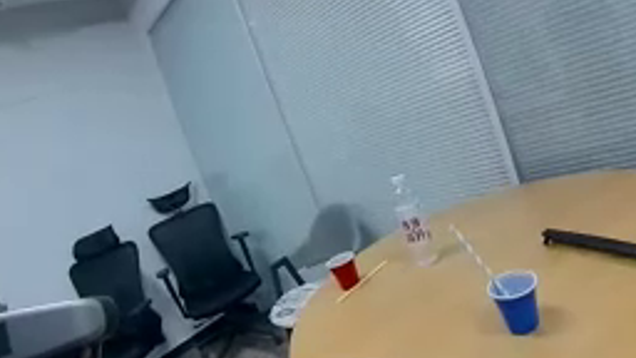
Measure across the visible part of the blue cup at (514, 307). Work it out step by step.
Physical size: about 9.3 cm
Edge pixels: (512, 272), (516, 334)
Size in pixels = sqrt((516 - 512)^2 + (334 - 272)^2) = 62 px
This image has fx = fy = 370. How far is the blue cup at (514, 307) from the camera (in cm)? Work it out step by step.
Depth = focal length * physical size / size in pixels = 370 * 9.3 / 62 = 55.5 cm
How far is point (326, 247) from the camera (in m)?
1.82
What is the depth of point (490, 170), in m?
1.42
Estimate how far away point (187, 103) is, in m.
2.52
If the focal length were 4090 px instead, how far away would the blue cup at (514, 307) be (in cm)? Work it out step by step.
Depth = focal length * physical size / size in pixels = 4090 * 9.3 / 62 = 613.5 cm
